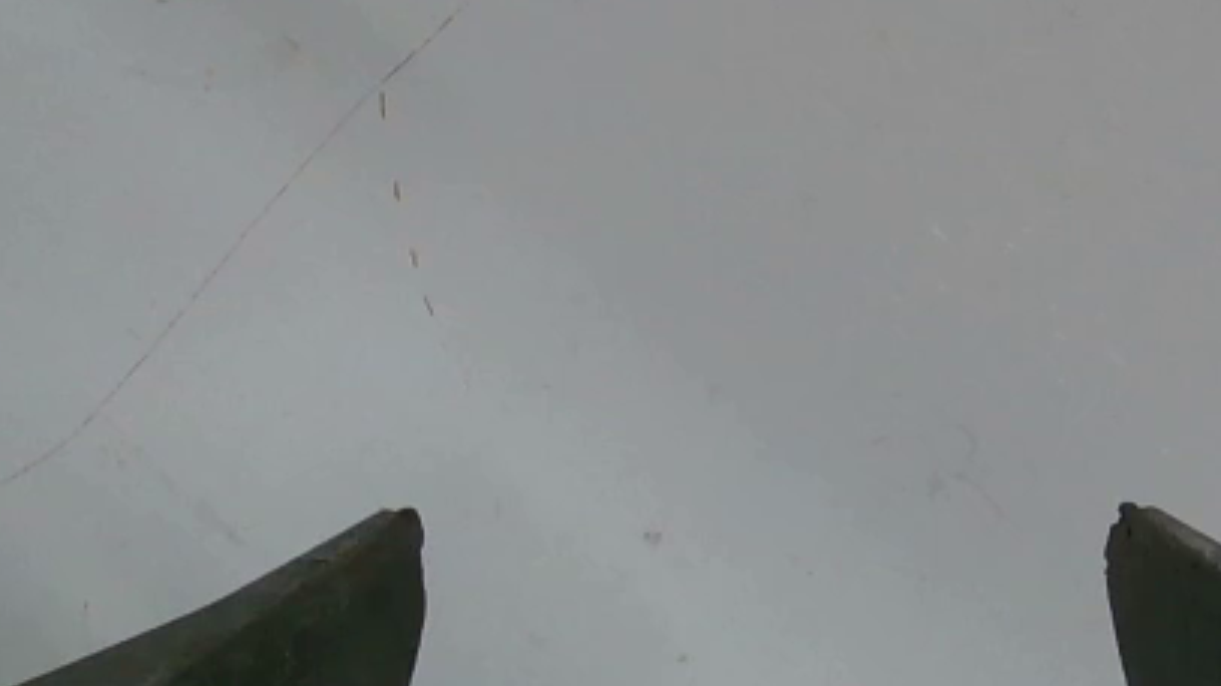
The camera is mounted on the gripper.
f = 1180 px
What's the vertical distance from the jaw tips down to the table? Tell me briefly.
The tool tip's height over the table is 4.8 inches.
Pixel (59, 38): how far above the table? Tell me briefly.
Relative to the table, the height of pixel (59, 38) is 0.0 inches.
